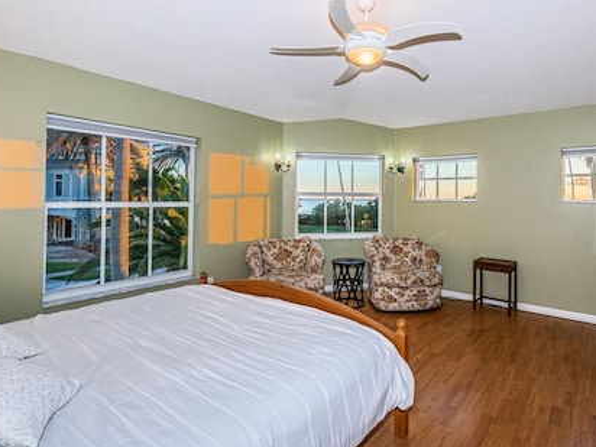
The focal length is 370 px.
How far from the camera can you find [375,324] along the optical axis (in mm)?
2040

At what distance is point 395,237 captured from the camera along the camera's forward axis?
17.5 ft

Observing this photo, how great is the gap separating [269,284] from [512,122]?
3937 mm

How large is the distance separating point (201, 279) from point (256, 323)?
4.35 ft

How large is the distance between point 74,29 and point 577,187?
518 centimetres

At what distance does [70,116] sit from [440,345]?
397 centimetres

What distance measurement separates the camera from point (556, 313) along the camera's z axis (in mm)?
4112

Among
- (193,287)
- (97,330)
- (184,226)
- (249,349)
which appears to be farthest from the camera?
(184,226)

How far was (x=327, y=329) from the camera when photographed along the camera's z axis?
6.32 feet

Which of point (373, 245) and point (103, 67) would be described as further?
point (373, 245)

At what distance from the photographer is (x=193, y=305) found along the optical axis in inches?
97.1

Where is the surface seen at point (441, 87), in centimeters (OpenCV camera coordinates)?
(151, -141, 360)

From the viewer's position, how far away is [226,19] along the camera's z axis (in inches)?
98.8

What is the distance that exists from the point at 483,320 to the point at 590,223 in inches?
67.2

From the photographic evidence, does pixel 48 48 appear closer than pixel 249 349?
No

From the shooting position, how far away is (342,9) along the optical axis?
1.87m

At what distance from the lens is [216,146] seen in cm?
458

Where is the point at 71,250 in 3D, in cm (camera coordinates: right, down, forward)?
(-206, 26, 376)

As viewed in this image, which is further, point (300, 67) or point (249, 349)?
point (300, 67)

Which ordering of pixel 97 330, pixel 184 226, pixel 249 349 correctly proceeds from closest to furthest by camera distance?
pixel 249 349 → pixel 97 330 → pixel 184 226

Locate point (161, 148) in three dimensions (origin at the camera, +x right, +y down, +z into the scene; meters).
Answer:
(-1.46, -0.83, 4.30)

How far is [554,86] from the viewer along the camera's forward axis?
3.31 metres

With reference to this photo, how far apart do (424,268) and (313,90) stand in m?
2.76
